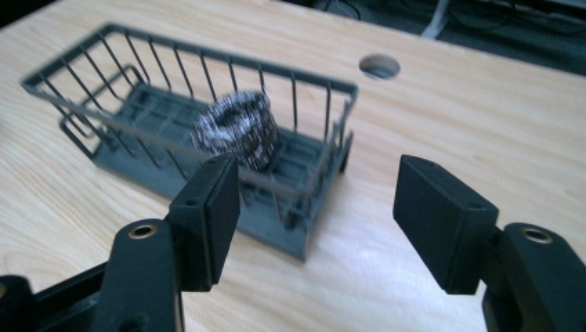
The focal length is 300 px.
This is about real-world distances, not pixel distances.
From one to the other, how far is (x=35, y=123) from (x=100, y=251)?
207mm

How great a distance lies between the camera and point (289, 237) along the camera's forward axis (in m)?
0.230

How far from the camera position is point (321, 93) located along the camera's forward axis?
0.346m

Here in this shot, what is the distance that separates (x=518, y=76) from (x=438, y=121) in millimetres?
130

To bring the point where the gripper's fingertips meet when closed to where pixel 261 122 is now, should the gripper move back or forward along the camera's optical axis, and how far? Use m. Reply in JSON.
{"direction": "forward", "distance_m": 0.092}

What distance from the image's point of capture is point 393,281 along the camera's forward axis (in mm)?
223

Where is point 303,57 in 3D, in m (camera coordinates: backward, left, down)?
(-0.389, -0.014, -0.140)

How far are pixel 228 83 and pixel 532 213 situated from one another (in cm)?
33.2

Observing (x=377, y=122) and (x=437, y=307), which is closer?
(x=437, y=307)

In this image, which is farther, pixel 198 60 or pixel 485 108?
pixel 198 60

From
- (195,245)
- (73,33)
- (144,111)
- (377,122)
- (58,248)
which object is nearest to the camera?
(195,245)

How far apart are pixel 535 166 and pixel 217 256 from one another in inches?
12.44

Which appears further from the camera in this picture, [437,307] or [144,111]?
[144,111]

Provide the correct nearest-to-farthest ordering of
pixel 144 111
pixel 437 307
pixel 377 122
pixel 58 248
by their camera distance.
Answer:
pixel 437 307
pixel 58 248
pixel 144 111
pixel 377 122

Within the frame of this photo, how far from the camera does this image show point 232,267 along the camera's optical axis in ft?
0.769

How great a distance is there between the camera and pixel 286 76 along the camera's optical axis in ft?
0.705

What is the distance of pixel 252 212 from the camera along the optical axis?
243 millimetres

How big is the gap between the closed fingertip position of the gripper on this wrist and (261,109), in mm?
107

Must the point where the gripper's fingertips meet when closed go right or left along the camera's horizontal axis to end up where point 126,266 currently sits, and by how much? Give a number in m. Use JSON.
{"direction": "left", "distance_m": 0.040}

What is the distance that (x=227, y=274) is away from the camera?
232mm

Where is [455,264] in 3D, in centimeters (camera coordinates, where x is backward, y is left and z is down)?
(-7.4, -4.0, 2.4)

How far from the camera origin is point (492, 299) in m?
0.066

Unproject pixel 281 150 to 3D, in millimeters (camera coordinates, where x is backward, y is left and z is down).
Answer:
(-251, 9, -13)

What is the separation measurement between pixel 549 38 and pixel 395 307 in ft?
6.181

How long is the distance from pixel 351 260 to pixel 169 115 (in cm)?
21.1

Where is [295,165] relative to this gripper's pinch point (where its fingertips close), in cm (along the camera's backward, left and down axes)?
(-13.2, 0.7, -0.7)

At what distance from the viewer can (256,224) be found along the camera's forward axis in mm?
239
